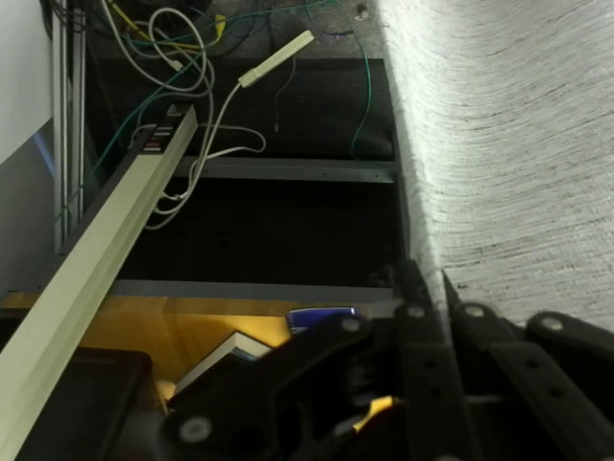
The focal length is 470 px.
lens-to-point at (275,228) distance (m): 1.40
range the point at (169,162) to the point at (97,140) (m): 0.34
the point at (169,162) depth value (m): 1.32
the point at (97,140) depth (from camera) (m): 1.49
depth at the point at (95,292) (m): 0.96
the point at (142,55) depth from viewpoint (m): 1.40
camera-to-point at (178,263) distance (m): 1.34
